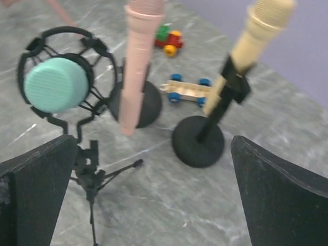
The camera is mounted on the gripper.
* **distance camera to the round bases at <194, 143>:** 54.1 centimetres
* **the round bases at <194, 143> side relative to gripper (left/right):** right
